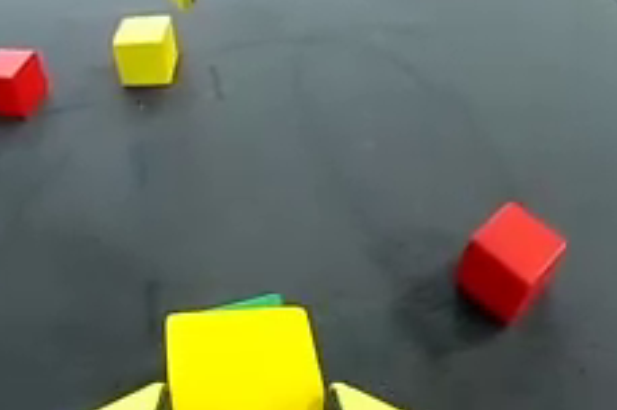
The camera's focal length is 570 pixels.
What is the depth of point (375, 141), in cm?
28.7
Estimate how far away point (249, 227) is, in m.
0.25
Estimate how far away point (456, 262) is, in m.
0.23
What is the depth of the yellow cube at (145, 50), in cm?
34.0
